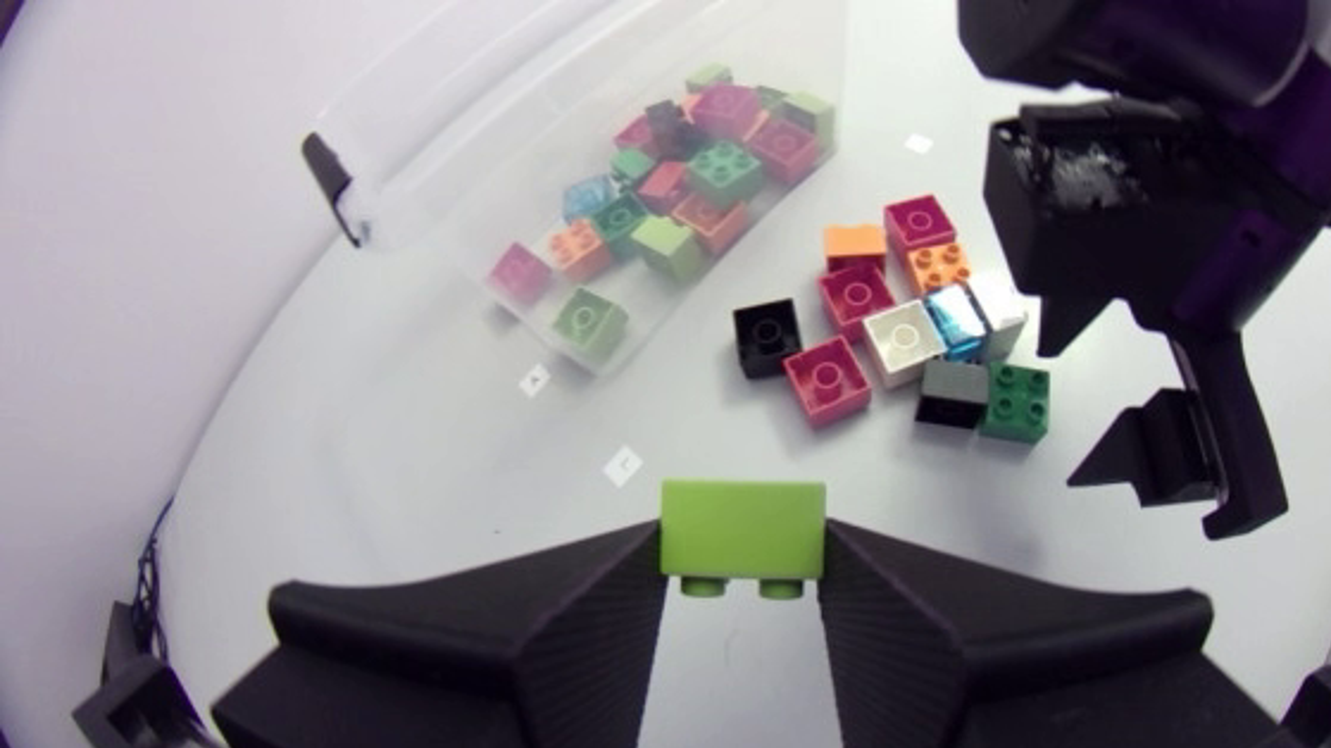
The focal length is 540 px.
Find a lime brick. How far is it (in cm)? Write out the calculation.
Position in the image: (741, 510)
Edge pixels: (740, 576), (743, 481)
Size in pixels = √((743 - 740)² + (576 - 481)²) = 95 px
Physical size ≈ 1.9 cm
Distance from the camera = focal length · physical size / size in pixels = 540 · 1.9 / 95 = 10.8 cm
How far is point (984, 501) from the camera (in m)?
0.23
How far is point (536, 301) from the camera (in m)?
0.21
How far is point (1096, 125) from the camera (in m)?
0.09
